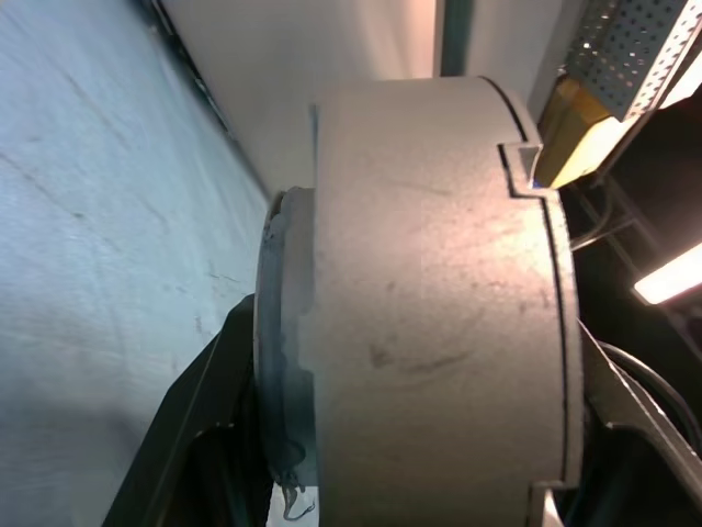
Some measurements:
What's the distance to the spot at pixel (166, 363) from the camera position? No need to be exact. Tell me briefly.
Roughly 7 inches from the viewpoint.
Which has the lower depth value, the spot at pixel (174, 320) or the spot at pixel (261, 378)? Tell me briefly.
Should be the spot at pixel (261, 378).
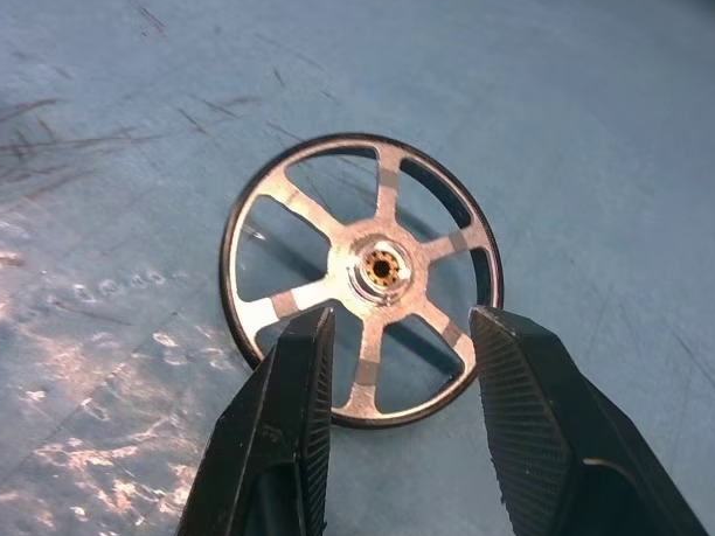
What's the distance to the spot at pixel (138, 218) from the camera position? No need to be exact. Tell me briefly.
Roughly 6 inches from the viewpoint.
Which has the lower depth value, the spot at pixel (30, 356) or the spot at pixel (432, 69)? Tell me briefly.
Should be the spot at pixel (30, 356).
